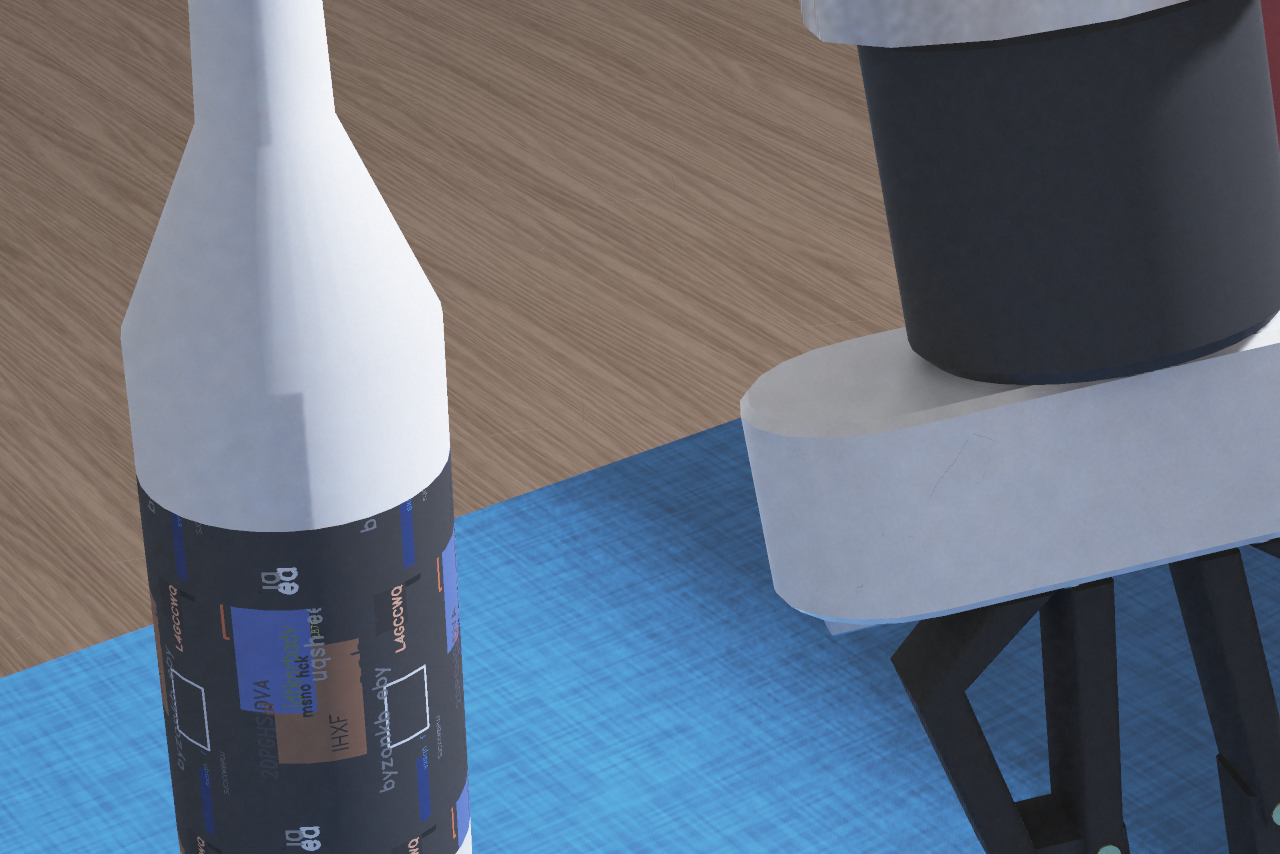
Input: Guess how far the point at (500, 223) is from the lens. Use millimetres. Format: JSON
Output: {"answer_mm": 2788}
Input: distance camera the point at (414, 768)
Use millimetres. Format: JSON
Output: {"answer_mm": 684}
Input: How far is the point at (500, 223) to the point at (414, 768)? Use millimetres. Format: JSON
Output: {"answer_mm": 2126}
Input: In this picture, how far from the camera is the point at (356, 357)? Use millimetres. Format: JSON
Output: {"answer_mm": 627}
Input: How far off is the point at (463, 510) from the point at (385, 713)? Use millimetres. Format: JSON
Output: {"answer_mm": 1605}
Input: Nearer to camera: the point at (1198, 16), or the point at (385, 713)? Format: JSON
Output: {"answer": "point at (1198, 16)"}
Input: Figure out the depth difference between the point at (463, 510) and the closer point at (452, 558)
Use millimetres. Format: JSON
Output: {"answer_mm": 1593}
